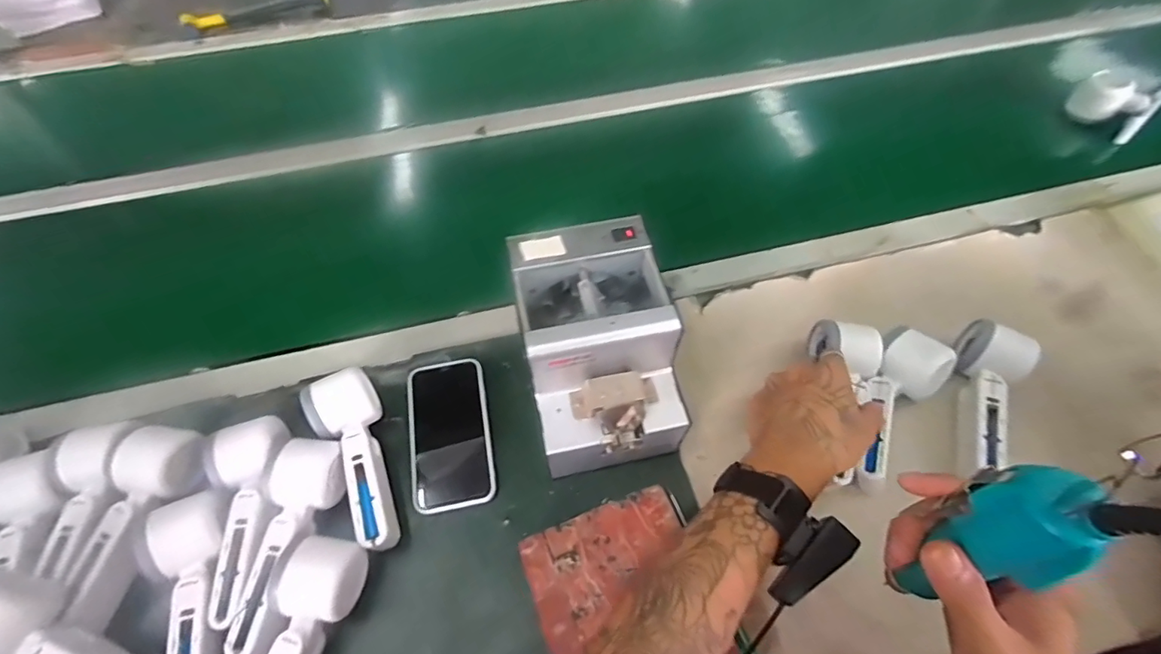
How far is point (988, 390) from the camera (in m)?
0.458
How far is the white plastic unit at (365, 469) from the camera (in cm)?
46.4
